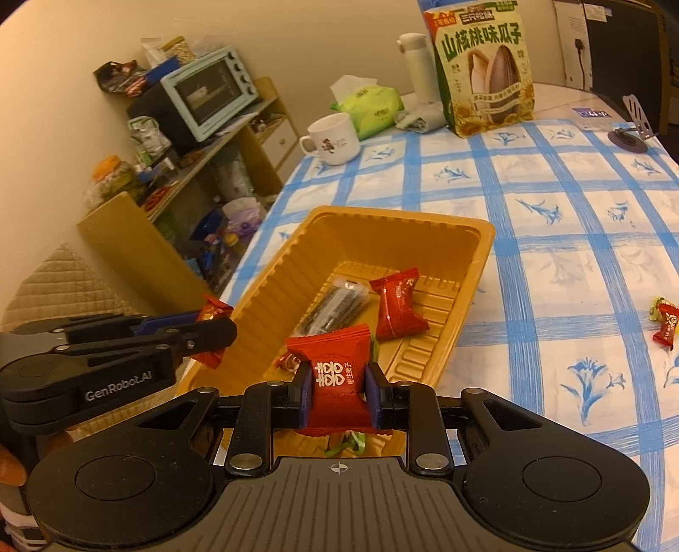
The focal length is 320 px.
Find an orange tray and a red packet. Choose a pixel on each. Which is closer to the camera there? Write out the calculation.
Orange tray: at (357, 244), depth ≈ 36.4 cm
Red packet: at (397, 321), depth ≈ 28.4 cm
Comparison: 28.4 < 36.4
Closer: red packet
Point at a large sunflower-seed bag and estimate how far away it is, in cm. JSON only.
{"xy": [479, 45], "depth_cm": 36.3}
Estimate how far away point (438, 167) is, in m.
0.457
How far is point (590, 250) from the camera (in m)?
0.268
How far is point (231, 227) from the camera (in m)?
1.103
